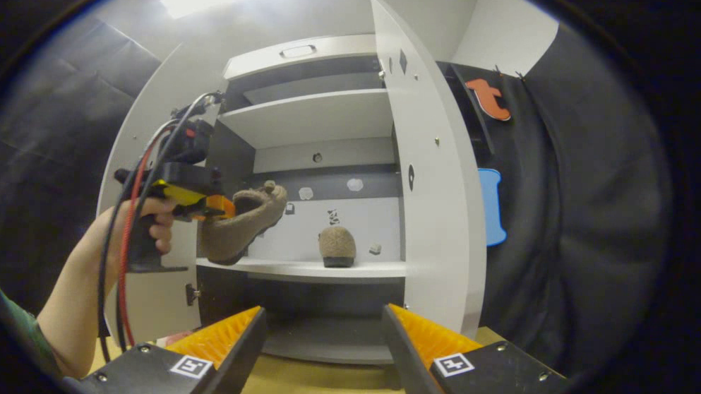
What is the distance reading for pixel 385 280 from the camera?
0.59m

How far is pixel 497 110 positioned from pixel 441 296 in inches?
38.57

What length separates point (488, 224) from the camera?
2.278 ft

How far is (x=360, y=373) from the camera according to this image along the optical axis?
37.1 centimetres

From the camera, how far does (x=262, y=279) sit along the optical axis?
632mm

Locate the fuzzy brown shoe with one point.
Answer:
[241, 222]

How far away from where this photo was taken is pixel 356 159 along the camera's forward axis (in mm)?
717

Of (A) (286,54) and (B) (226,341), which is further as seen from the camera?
(A) (286,54)

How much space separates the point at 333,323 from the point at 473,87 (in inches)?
46.23

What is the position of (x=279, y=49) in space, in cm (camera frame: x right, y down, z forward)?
(-20.6, -55.5, 55.6)

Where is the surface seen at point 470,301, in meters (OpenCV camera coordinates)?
(0.085, 0.076, 0.122)

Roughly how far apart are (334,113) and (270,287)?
0.62 meters

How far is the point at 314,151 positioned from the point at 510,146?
77.6 centimetres

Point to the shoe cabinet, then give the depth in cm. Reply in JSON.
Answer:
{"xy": [308, 119], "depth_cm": 61.1}

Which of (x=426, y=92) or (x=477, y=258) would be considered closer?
(x=477, y=258)

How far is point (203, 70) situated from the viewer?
423mm

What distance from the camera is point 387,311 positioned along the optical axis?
0.427 feet

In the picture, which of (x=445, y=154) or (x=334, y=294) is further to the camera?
(x=334, y=294)

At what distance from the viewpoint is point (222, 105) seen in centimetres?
53.4
